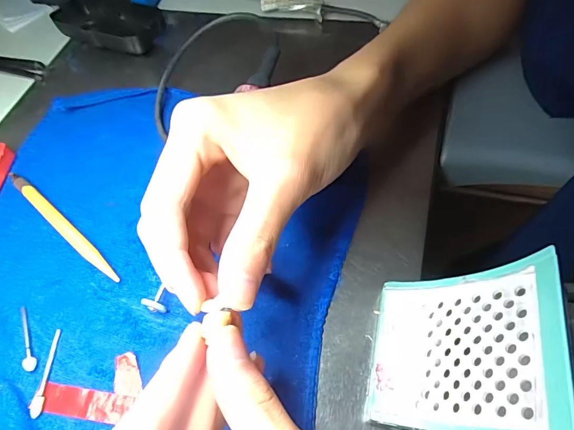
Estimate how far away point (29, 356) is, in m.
0.217
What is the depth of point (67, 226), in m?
0.257
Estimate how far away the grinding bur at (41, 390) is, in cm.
21.0
